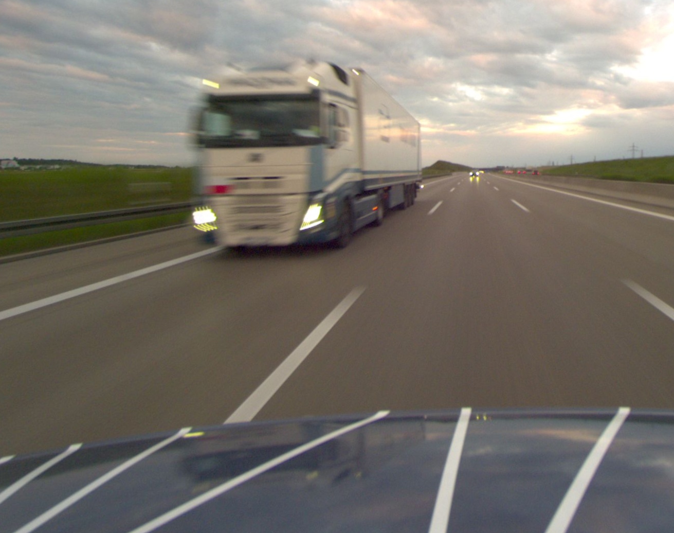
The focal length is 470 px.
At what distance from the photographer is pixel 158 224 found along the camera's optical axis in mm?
16125

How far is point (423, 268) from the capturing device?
26.3 ft

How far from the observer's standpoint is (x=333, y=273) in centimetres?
823

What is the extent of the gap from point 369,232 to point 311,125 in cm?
428

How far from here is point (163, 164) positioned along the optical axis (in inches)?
833

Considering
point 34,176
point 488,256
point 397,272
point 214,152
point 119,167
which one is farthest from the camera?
point 119,167

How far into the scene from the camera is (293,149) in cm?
867

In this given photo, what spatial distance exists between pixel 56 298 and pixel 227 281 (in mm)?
2152

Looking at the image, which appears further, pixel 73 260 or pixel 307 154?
pixel 73 260

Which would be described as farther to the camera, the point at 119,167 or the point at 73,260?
the point at 119,167

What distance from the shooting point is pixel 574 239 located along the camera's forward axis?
9.88 meters

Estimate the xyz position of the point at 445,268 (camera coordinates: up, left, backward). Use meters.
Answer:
(-0.07, -1.85, -7.90)

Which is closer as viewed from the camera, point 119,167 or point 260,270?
point 260,270

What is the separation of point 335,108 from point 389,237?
3.83 metres

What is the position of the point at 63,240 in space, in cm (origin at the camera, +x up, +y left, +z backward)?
(76, 595, -1292)

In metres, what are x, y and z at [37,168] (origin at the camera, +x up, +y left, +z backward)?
(2.92, 8.01, -15.60)

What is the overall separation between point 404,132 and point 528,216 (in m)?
5.78

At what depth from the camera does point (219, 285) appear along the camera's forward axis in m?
8.15

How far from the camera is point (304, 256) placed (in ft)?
33.2

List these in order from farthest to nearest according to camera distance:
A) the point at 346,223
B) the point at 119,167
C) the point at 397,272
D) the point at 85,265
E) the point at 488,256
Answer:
the point at 119,167 → the point at 85,265 → the point at 346,223 → the point at 488,256 → the point at 397,272

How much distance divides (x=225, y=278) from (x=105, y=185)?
456 inches

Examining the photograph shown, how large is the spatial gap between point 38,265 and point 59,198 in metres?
5.59

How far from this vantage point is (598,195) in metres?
22.2
